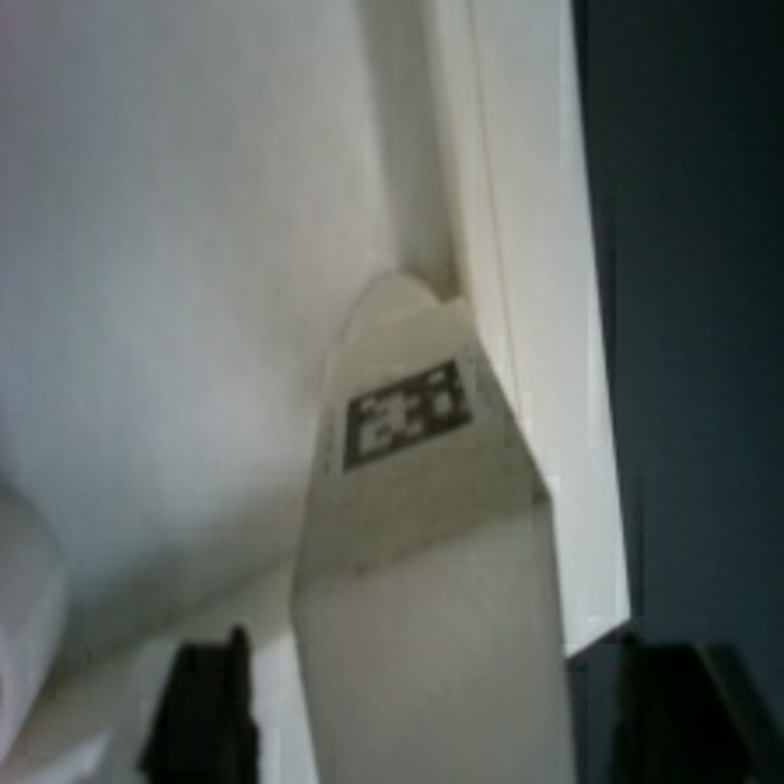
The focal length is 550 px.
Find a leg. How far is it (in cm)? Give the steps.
Position in the image: (414, 526)
Opposite edges: (300, 544), (551, 522)
Size in the image = sqrt((551 - 300)**2 + (544 - 522)**2) = 252 px
True size ~ 3.1 cm
Distance = focal length * true size / size in the image = 550 * 3.1 / 252 = 6.8 cm
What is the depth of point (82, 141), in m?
0.137
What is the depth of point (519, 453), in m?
0.073
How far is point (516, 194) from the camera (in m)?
0.120
